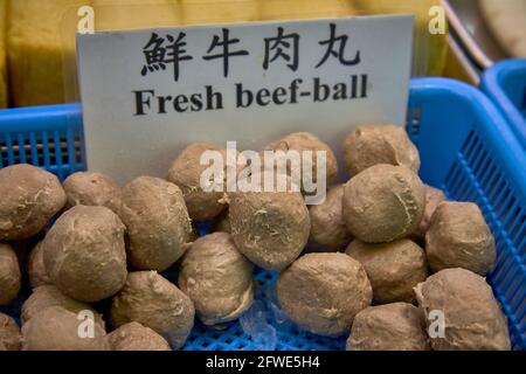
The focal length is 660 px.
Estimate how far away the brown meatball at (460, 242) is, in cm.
35.4
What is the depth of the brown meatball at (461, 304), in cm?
30.0
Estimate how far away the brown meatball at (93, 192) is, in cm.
36.0
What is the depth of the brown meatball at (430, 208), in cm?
39.5
